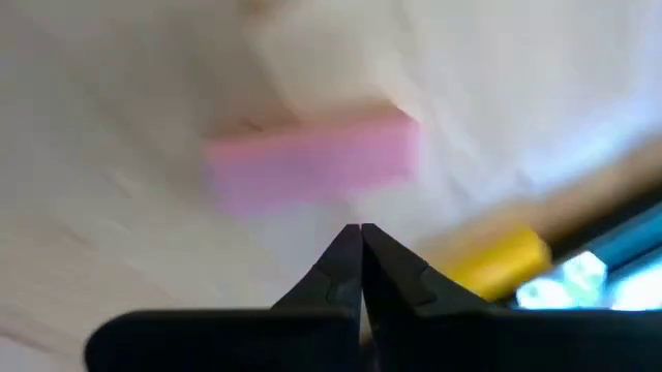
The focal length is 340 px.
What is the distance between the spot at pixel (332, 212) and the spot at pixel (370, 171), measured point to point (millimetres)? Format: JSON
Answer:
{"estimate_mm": 26}
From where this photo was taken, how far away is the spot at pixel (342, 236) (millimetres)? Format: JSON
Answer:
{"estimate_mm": 94}
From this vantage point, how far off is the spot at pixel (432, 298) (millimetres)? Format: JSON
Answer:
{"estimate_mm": 61}
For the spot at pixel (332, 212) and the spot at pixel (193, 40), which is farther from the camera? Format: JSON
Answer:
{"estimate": "spot at pixel (332, 212)"}
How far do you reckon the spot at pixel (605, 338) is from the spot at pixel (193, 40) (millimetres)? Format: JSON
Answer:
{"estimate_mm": 118}
